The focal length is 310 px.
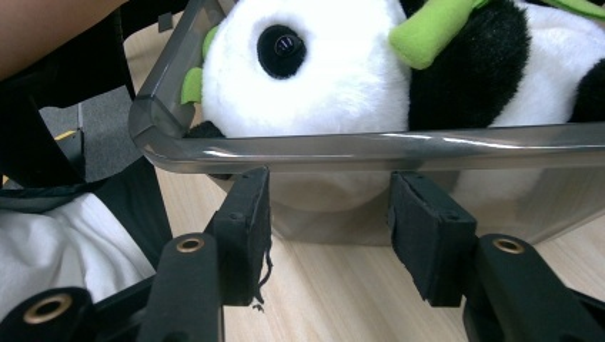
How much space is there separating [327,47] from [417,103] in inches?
1.78

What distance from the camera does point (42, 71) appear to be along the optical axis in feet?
1.060

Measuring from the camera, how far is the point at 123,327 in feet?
0.207

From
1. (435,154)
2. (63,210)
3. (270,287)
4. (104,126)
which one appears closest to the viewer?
(435,154)

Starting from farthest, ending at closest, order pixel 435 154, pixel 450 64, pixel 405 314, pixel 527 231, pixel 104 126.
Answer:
pixel 104 126
pixel 405 314
pixel 527 231
pixel 450 64
pixel 435 154

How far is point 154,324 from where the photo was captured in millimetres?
48

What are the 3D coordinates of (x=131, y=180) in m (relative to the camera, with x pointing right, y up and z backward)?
(-0.201, -0.010, -0.367)

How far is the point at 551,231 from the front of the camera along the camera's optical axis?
0.163 meters

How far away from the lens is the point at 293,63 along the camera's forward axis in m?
0.137

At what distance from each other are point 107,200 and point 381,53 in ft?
1.122

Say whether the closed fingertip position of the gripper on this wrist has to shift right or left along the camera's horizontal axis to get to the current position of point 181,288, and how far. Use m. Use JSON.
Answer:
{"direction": "left", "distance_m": 0.031}

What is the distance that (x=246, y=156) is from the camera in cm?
9.9

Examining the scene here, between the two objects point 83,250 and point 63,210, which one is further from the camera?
point 63,210

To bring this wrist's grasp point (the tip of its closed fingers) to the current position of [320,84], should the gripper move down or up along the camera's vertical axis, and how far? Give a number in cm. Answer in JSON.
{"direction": "up", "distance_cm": 4.6}

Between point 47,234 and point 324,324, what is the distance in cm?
26.7

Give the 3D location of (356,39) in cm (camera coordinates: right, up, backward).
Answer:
(2.3, 5.6, -13.0)

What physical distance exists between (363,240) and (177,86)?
0.469 ft

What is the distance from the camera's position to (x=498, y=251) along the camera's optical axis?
6.3cm

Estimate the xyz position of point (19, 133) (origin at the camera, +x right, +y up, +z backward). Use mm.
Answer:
(-314, 43, -342)

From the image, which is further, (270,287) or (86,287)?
(86,287)

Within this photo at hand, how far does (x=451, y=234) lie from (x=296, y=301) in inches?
6.08

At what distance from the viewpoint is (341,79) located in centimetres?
13.0

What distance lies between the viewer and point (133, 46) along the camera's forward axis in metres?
0.416

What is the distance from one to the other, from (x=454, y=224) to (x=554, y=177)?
62mm

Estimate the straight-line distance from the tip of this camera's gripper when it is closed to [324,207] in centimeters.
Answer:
5.0

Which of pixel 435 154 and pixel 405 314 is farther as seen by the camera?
pixel 405 314

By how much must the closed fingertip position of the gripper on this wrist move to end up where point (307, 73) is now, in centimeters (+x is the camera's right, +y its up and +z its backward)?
(-0.6, 5.1, -2.2)
